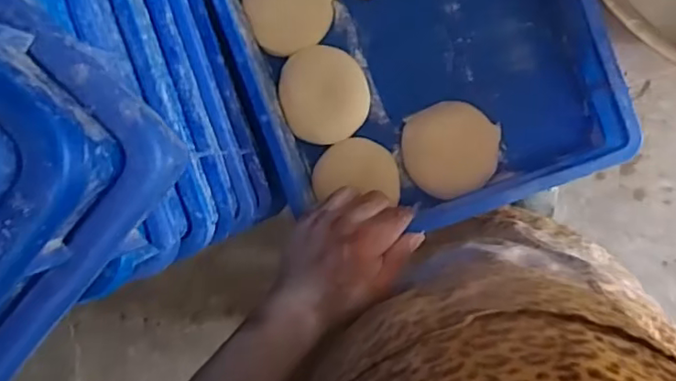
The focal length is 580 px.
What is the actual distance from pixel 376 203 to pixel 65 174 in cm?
36.7

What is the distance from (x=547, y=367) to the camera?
12.35 inches

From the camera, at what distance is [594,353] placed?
32.4cm

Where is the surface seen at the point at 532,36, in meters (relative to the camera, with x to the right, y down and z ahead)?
(0.184, -0.146, 0.552)

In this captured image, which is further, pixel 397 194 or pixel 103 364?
pixel 103 364

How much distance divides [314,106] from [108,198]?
1.264ft

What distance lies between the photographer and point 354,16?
58.0 cm

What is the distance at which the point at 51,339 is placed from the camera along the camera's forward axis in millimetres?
1416

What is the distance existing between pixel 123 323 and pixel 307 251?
3.577 feet

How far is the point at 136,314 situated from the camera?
1.43 meters

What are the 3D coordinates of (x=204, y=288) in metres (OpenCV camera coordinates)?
(-0.330, 0.241, 1.445)

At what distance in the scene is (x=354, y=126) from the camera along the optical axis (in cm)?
58.2

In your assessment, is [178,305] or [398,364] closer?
[398,364]

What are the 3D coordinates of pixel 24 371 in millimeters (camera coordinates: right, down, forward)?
(-752, 434, 1400)

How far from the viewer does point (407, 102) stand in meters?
0.58

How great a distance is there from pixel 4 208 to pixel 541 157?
49.6 centimetres

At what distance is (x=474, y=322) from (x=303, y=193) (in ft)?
0.74

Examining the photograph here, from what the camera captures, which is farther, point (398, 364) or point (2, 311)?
point (398, 364)

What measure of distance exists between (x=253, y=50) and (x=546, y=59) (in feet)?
0.91

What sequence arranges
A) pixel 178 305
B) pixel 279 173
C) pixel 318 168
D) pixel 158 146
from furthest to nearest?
pixel 178 305
pixel 318 168
pixel 279 173
pixel 158 146

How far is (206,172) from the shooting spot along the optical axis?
433 mm

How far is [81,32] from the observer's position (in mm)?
329

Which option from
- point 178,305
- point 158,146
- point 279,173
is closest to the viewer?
point 158,146
